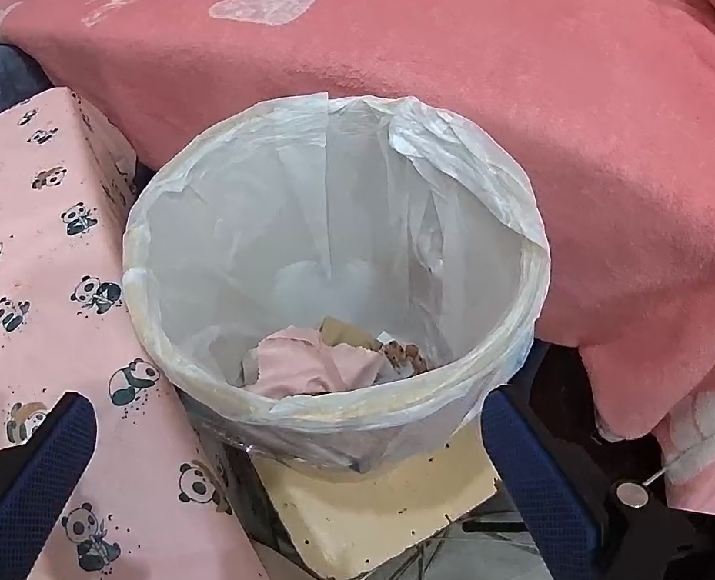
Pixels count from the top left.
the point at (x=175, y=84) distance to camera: 436 mm.
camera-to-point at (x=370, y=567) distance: 373 mm.
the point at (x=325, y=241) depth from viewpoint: 433 mm.
